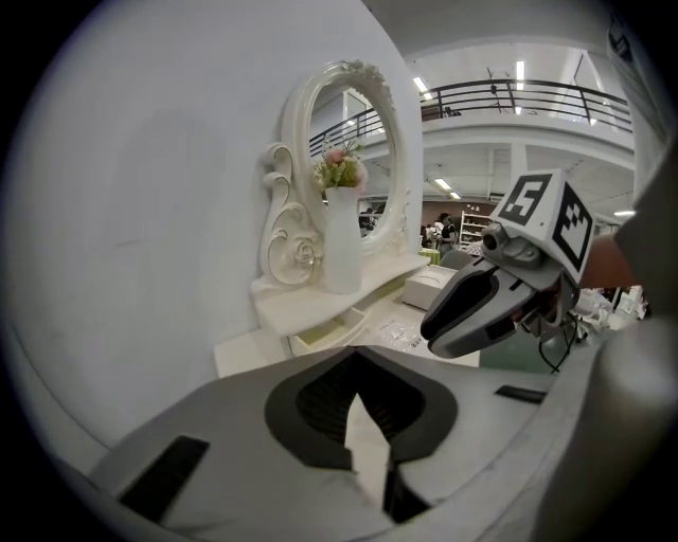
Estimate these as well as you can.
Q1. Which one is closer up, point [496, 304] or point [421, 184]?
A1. point [496, 304]

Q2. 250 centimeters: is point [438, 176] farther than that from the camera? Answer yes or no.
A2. yes

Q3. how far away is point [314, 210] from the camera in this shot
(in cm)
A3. about 35.9 centimeters

